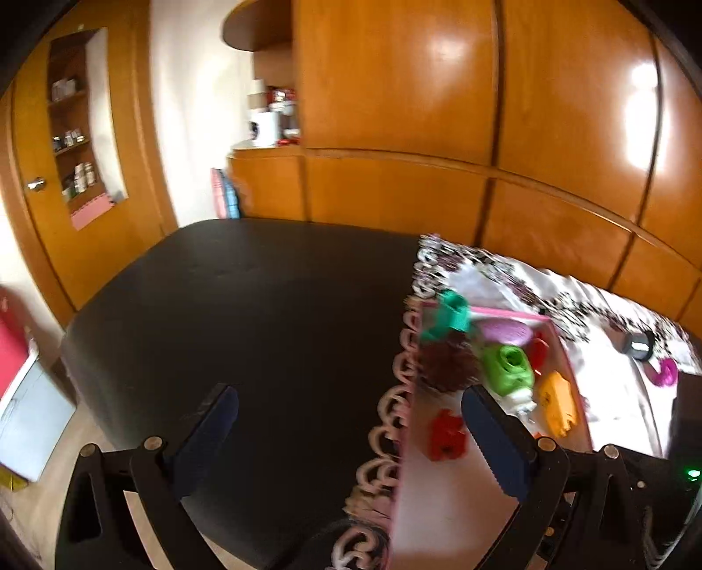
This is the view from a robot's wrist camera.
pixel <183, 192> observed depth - 51.1 inches
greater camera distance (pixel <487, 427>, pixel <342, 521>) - pixel <342, 521>
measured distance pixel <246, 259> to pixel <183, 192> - 51.2 inches
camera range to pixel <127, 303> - 15.3 inches
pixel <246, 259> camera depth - 18.7 inches
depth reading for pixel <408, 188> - 19.3 inches
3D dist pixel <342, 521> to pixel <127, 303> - 20.1 inches
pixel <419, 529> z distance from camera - 5.9 inches
